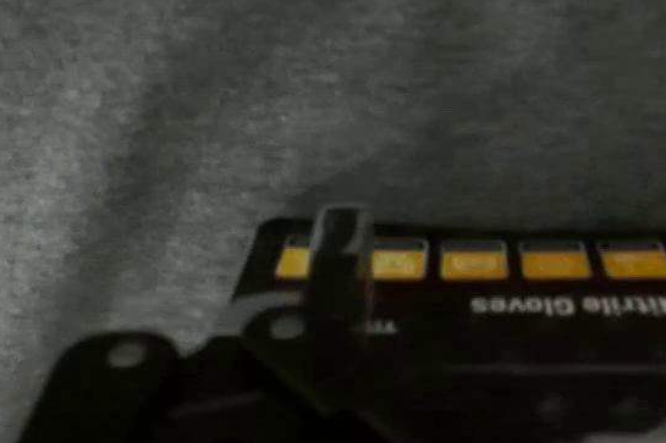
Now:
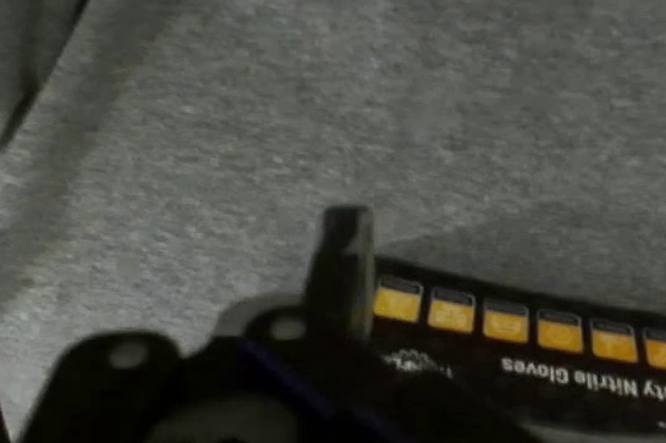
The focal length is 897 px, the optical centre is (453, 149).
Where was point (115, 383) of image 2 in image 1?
on the gripper
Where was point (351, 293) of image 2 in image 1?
on the gripper
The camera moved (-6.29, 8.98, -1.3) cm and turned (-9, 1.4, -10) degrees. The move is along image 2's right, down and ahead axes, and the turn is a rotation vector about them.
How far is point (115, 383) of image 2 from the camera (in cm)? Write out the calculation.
Same point in image 1: it moves with the camera, so can't triangulate
Estimated depth ≈ 10.1 cm
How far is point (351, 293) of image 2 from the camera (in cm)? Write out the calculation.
Same point in image 1: it moves with the camera, so can't triangulate
Estimated depth ≈ 12.7 cm
